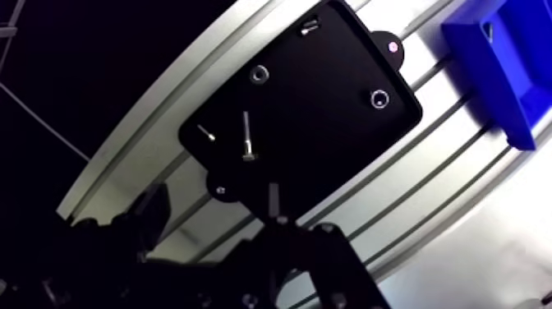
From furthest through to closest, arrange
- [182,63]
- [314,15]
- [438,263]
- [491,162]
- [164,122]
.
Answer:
[438,263] → [491,162] → [164,122] → [182,63] → [314,15]

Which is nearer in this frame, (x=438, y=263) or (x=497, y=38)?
(x=497, y=38)

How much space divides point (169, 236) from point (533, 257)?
56.9 cm

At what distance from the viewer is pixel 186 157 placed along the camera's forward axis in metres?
0.320

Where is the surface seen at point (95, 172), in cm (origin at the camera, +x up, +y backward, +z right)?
(-1.1, -32.1, -20.3)

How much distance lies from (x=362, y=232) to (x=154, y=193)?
0.884 feet

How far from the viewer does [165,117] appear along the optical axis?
30.0cm

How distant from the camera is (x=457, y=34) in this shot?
0.238 metres

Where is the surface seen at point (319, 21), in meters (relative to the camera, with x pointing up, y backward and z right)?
(0.124, -0.255, 0.041)

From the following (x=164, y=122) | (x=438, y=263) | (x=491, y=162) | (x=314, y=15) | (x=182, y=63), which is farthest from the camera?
(x=438, y=263)

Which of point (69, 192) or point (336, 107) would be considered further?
point (69, 192)

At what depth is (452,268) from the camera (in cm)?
37.6

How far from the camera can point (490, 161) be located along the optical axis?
0.323m

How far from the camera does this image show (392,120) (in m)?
0.298

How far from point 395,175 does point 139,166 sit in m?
0.279

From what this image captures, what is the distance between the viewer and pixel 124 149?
320 millimetres

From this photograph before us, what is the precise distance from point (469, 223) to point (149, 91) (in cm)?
41.0

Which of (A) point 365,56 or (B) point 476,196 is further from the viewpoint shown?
(B) point 476,196

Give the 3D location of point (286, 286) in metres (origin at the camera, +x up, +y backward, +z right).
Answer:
(-0.159, -0.385, 0.017)

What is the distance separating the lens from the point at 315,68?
0.280 m

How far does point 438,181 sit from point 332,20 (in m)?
0.217

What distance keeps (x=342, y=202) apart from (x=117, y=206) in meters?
0.261

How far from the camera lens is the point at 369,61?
0.905 feet
